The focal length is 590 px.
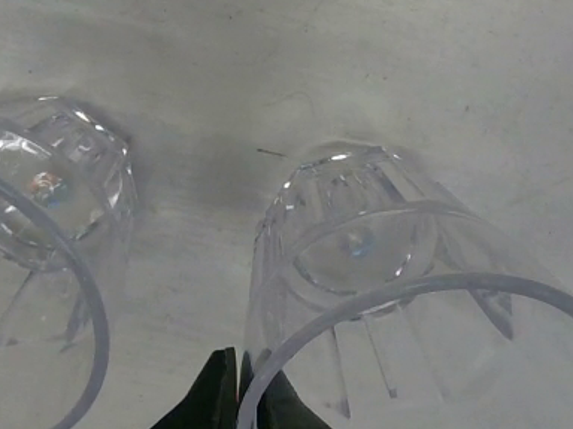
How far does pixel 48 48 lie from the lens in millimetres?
187

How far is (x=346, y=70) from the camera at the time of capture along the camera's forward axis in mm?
193

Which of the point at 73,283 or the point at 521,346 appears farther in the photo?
the point at 521,346

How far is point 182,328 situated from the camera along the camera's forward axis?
230 millimetres

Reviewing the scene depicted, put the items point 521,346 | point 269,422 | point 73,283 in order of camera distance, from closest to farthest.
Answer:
1. point 269,422
2. point 73,283
3. point 521,346

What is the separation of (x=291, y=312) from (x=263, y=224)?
0.034 meters

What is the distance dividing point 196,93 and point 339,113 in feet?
0.155

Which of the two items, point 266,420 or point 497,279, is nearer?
point 266,420

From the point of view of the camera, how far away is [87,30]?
18.5 centimetres

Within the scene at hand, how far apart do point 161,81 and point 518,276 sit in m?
0.146

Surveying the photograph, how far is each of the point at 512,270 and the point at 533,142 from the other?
4.7cm

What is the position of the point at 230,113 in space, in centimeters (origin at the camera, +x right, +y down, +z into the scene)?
(-1.9, -3.3, 19.7)

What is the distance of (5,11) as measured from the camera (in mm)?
182

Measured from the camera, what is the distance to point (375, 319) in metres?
0.224

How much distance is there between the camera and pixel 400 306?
0.727 feet

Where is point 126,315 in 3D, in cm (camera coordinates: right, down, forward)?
(-6.4, 4.0, 22.6)

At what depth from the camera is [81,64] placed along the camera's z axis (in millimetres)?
189

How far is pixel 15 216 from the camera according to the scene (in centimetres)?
20.5

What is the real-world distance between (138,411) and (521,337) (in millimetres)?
163

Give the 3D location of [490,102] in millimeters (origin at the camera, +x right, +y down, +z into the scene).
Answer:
(66, -36, 199)

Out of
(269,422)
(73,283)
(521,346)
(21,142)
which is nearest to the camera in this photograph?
(269,422)

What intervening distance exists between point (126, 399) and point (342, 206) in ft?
0.417

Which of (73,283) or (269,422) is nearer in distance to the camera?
(269,422)
